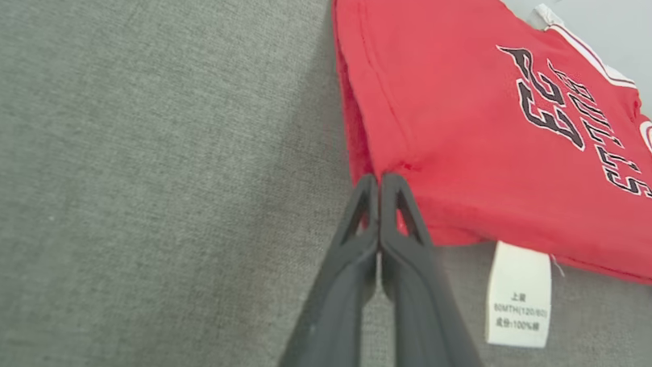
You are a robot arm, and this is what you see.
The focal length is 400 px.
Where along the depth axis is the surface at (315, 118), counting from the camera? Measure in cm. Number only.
18

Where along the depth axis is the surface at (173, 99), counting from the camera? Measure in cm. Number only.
15

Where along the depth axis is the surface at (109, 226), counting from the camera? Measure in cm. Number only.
13

